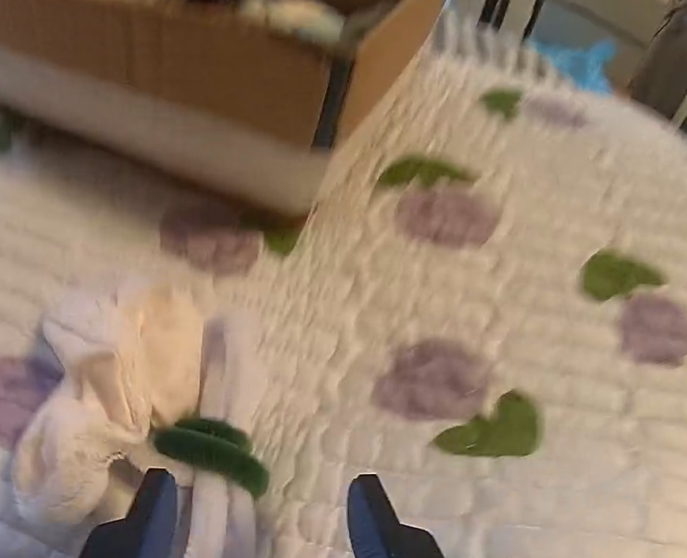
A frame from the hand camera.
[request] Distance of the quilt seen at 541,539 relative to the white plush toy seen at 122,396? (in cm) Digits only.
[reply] 13.9
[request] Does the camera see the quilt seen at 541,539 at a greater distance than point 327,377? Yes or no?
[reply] No.
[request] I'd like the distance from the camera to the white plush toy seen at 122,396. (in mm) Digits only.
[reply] 123
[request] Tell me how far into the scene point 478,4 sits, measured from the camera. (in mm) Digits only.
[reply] 1385
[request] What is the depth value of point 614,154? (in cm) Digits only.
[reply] 24.8
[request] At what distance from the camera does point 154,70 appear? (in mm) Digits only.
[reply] 160
